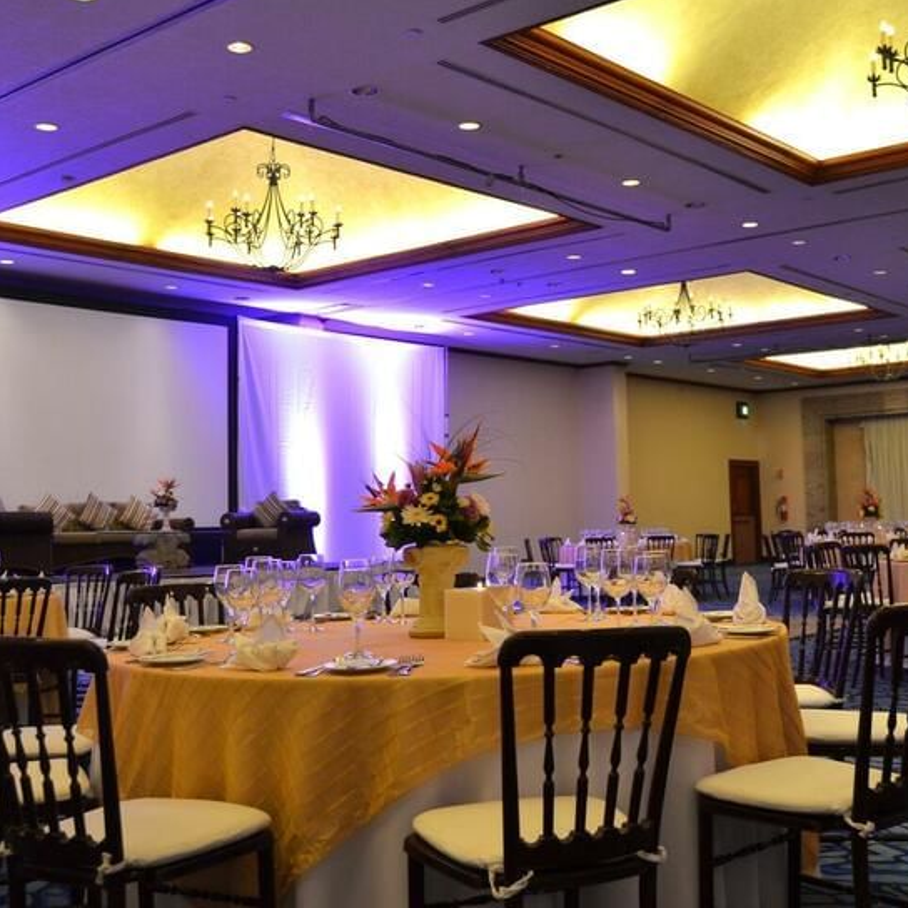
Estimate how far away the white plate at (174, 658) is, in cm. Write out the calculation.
Opposite edges: (135, 660), (205, 656)
Actual size ≈ 18.5 cm
Apparent size = √((205 - 135)² + (660 - 656)²) = 70 px
Focal length ≈ 1150 px
Depth = focal length × actual size / apparent size = 1150 × 18.5 / 70 = 303.9 cm
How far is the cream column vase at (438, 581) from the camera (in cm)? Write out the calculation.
Opposite edges: (437, 544), (437, 638)
Actual size ≈ 28.9 cm
Apparent size = 638 - 544 = 94 px
Depth = focal length × actual size / apparent size = 1150 × 28.9 / 94 = 353.6 cm
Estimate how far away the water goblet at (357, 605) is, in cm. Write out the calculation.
Opposite edges: (357, 559), (357, 663)
Actual size ≈ 29.1 cm
Apparent size = 663 - 559 = 104 px
Depth = focal length × actual size / apparent size = 1150 × 29.1 / 104 = 321.8 cm
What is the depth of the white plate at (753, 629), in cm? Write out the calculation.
Opposite edges: (721, 631), (784, 629)
Actual size ≈ 18.9 cm
Apparent size = √((784 - 721)² + (631 - 629)²) = 63 px
Depth = focal length × actual size / apparent size = 1150 × 18.9 / 63 = 345.0 cm
